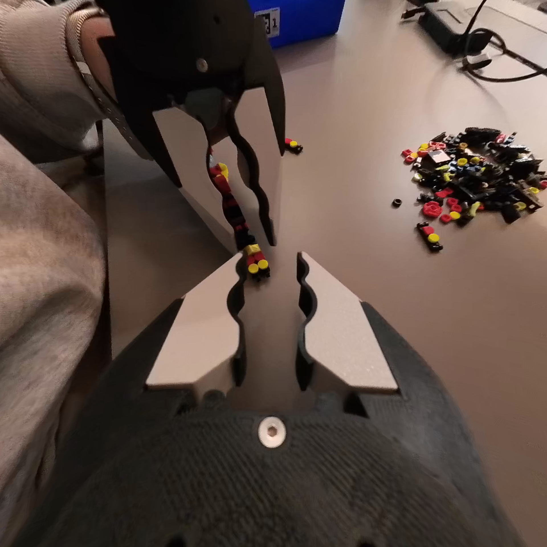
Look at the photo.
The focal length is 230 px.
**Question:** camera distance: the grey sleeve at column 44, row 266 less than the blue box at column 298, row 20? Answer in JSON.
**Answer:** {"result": true}

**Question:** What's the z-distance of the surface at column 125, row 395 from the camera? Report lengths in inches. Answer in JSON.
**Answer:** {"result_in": 2.4}

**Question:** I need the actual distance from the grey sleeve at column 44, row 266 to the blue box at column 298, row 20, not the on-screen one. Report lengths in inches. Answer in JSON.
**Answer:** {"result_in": 18.6}

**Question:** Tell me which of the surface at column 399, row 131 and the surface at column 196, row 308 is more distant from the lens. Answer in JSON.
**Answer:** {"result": "surface at column 399, row 131"}

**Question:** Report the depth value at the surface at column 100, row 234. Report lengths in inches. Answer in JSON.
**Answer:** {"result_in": 8.4}

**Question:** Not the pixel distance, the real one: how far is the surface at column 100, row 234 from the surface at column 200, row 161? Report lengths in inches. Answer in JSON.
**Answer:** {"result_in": 5.6}

